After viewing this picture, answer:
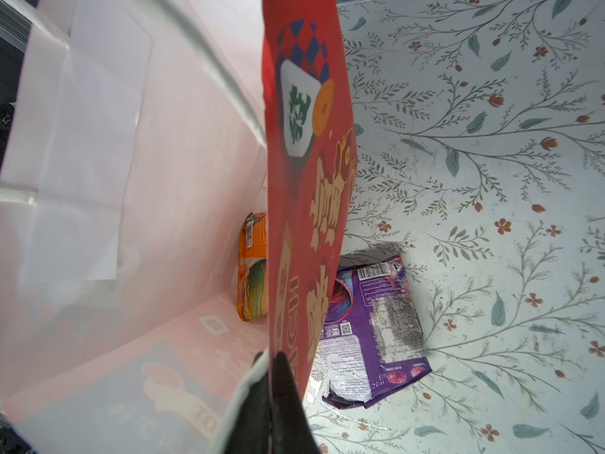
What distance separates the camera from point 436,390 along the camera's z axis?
0.32 meters

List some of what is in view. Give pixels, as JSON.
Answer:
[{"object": "orange packet", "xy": [253, 267]}]

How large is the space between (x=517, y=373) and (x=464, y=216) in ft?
0.55

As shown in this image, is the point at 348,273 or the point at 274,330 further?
the point at 348,273

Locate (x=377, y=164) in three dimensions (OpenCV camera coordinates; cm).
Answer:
(10.2, -8.1, 36.6)

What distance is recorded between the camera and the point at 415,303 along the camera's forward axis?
0.33 metres

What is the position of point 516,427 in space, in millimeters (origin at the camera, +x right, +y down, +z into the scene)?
(223, 197, 300)

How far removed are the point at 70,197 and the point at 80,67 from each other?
5.9 cm

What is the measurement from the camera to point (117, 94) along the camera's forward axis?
126 millimetres

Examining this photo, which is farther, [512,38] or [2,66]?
[2,66]

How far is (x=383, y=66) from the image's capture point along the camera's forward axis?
0.39 m

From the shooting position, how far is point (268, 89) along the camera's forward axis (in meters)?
0.07

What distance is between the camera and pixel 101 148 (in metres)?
0.13

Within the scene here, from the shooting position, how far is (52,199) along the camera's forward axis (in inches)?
4.41

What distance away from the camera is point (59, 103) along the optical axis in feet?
0.35

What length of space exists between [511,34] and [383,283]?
1.144 feet

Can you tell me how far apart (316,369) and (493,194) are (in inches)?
11.79

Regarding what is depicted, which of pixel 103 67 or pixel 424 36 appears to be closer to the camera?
pixel 103 67
